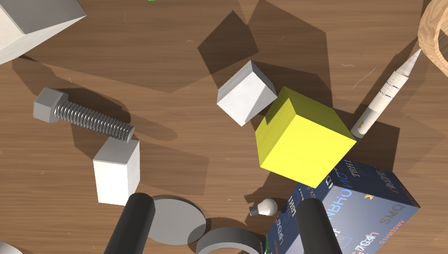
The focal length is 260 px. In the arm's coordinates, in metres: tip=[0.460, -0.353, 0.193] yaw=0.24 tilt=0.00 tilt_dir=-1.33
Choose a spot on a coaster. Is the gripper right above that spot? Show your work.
Coaster: at (176, 221)
Spot straight below the gripper: (228, 102)
Offset right in the image ≈ -0.067 m
Offset up in the image ≈ -0.197 m
Image right, in the arm's axes = (cos(yaw), sin(yaw)) = (cos(0.24), sin(0.24)) = (0.971, 0.238)
Image up, in the arm's axes = (-sin(yaw), cos(yaw)) = (-0.238, 0.971)
Move = offset right * image right + offset up * image up = -0.067 * (0.971, 0.238) + (-0.197) * (-0.238, 0.971) = (-0.018, -0.207) m
New position = tip + move = (0.460, -0.353) + (-0.018, -0.207) = (0.442, -0.560) m
Distance to move = sqrt((-0.018)^2 + (-0.207)^2) = 0.208 m
Lined up (within 0.02 m)? 0.208 >= 0.02, so no
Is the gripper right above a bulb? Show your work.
Bulb: at (264, 208)
Spot straight below the gripper: (228, 102)
Offset right in the image ≈ 0.049 m
Offset up in the image ≈ -0.151 m
Image right, in the arm's axes = (cos(yaw), sin(yaw)) = (cos(0.24), sin(0.24)) = (0.971, 0.238)
Image up, in the arm's axes = (-sin(yaw), cos(yaw)) = (-0.238, 0.971)
Move = offset right * image right + offset up * image up = 0.049 * (0.971, 0.238) + (-0.151) * (-0.238, 0.971) = (0.084, -0.135) m
New position = tip + move = (0.460, -0.353) + (0.084, -0.135) = (0.544, -0.488) m
Distance to move = sqrt(0.084^2 + (-0.135)^2) = 0.159 m
Lined up (within 0.02 m)? 0.159 >= 0.02, so no
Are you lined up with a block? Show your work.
Block: at (246, 93)
Spot straight below the gripper: (228, 102)
Offset right in the image ≈ 0.017 m
Offset up in the image ≈ 0.009 m
Image right, in the arm's axes = (cos(yaw), sin(yaw)) = (cos(0.24), sin(0.24)) = (0.971, 0.238)
Image up, in the arm's axes = (-sin(yaw), cos(yaw)) = (-0.238, 0.971)
Move = offset right * image right + offset up * image up = 0.017 * (0.971, 0.238) + 0.009 * (-0.238, 0.971) = (0.014, 0.013) m
New position = tip + move = (0.460, -0.353) + (0.014, 0.013) = (0.474, -0.340) m
Distance to move = sqrt(0.014^2 + 0.013^2) = 0.019 m
Lined up (within 0.02 m)? 0.019 < 0.02, so yes
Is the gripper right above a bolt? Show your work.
Bolt: at (58, 108)
Spot straight below the gripper: (228, 102)
Offset right in the image ≈ -0.163 m
Offset up in the image ≈ -0.015 m
Image right, in the arm's axes = (cos(yaw), sin(yaw)) = (cos(0.24), sin(0.24)) = (0.971, 0.238)
Image up, in the arm's axes = (-sin(yaw), cos(yaw)) = (-0.238, 0.971)
Move = offset right * image right + offset up * image up = -0.163 * (0.971, 0.238) + (-0.015) * (-0.238, 0.971) = (-0.155, -0.053) m
New position = tip + move = (0.460, -0.353) + (-0.155, -0.053) = (0.305, -0.406) m
Distance to move = sqrt((-0.155)^2 + (-0.053)^2) = 0.164 m
Lined up (within 0.02 m)? 0.164 >= 0.02, so no
